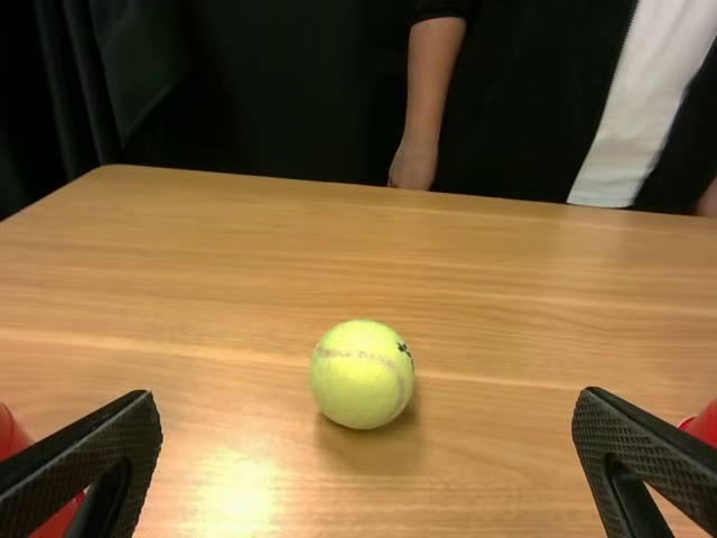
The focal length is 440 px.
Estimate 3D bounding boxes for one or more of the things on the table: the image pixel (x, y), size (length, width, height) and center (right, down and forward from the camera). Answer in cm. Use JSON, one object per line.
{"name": "yellow tennis ball", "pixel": [362, 376], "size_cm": [5.8, 4.2, 6.1], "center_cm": [0.2, 7.1, 25.9]}

